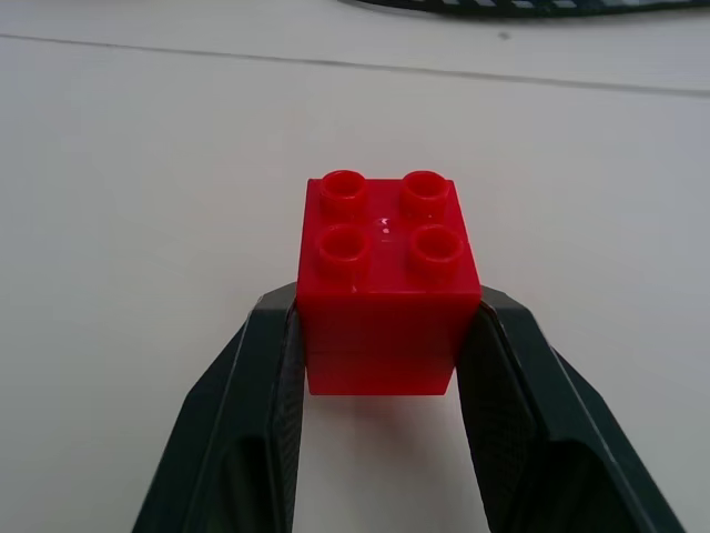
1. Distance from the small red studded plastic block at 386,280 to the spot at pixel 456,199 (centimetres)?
2.7 cm
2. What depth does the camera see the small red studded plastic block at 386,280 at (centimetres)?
7.6 cm
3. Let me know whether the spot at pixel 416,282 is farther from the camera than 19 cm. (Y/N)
N
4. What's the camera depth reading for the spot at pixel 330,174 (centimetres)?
8.9 cm
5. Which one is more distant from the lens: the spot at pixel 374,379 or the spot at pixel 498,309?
the spot at pixel 374,379
